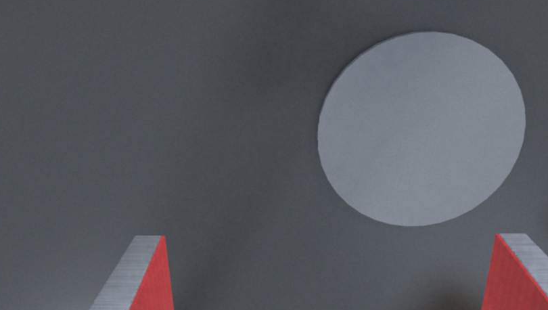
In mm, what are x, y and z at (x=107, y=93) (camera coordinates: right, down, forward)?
(-77, -29, 220)

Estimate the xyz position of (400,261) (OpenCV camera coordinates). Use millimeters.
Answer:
(65, 55, 246)

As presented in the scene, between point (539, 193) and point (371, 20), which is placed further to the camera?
point (539, 193)

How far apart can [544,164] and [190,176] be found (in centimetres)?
16.9

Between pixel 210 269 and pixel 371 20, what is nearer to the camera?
pixel 371 20

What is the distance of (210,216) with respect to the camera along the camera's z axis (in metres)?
0.241

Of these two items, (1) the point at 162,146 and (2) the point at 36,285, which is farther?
(2) the point at 36,285

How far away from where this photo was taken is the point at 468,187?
22.5cm

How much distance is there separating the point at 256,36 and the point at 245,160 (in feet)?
0.193

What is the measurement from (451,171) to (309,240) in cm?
7.8

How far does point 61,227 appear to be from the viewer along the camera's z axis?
24.7 cm

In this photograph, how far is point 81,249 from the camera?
0.252 meters

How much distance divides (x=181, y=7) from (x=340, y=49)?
0.233 feet

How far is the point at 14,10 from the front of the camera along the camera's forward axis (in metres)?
0.208

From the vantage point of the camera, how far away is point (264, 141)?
22.5 centimetres

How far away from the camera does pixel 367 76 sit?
8.17 inches

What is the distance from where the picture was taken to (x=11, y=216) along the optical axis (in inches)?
9.71
